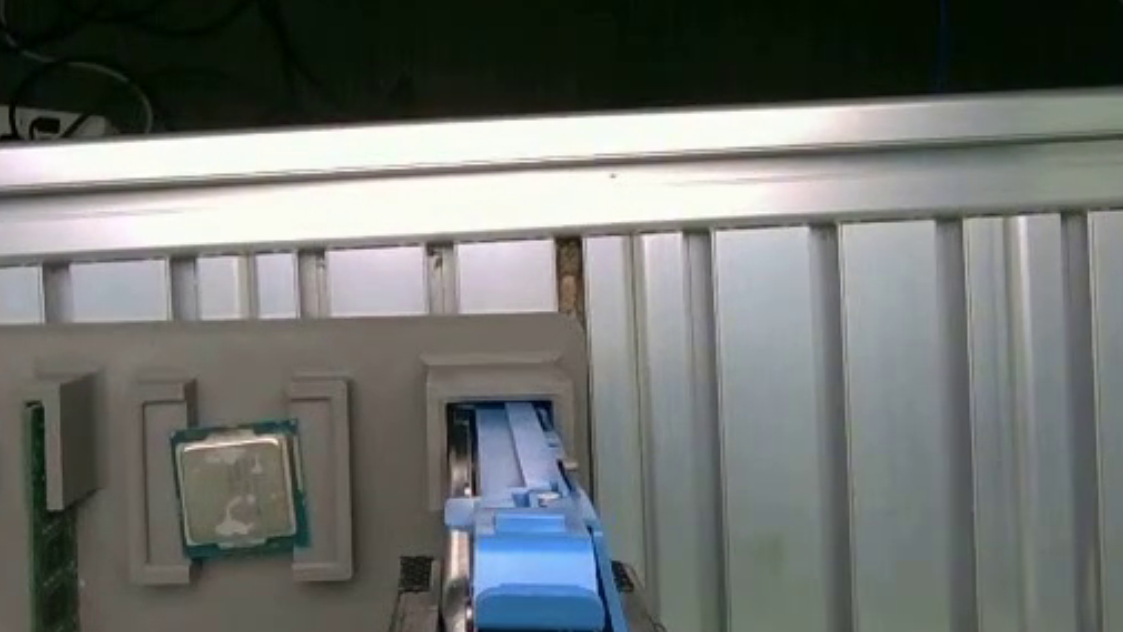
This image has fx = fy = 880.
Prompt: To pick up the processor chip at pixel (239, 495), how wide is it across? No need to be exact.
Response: Edge to edge, the processor chip at pixel (239, 495) spans 3cm.

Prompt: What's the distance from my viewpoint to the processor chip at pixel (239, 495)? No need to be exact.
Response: Relative to the camera, the processor chip at pixel (239, 495) sits at a depth of 25cm.

